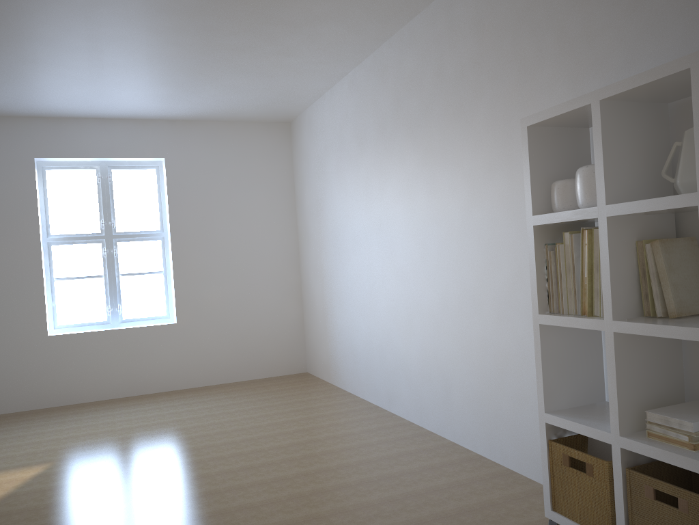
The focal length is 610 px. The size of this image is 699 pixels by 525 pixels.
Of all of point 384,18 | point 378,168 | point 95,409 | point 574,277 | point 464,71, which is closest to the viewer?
point 574,277

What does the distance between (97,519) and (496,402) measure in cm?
220

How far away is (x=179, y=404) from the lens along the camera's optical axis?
559 cm

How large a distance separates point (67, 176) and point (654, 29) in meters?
5.55

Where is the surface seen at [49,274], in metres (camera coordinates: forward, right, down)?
(6.02, -2.99, 0.02)

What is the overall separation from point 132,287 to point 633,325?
5386 mm

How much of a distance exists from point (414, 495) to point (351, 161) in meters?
2.97

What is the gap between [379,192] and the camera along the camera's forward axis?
4692mm

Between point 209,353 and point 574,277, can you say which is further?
point 209,353

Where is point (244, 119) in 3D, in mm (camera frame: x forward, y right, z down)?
(6428, -1120, -1620)

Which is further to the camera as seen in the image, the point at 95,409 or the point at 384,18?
the point at 95,409

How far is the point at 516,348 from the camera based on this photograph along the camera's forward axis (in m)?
3.24

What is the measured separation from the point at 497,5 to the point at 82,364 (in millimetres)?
4949

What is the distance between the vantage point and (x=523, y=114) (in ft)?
10.0

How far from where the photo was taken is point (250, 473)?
3.58 metres

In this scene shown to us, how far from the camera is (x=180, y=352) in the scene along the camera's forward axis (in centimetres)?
628

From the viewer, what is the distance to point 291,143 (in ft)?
22.1

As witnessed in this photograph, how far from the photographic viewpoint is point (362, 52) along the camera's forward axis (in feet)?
15.1

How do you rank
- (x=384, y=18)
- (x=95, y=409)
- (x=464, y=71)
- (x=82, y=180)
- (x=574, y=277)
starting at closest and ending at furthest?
(x=574, y=277)
(x=464, y=71)
(x=384, y=18)
(x=95, y=409)
(x=82, y=180)

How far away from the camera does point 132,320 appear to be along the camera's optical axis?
6.33m

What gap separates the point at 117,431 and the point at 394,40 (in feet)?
11.9

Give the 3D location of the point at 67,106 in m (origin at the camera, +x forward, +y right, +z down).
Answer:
(5.53, -2.57, -1.51)
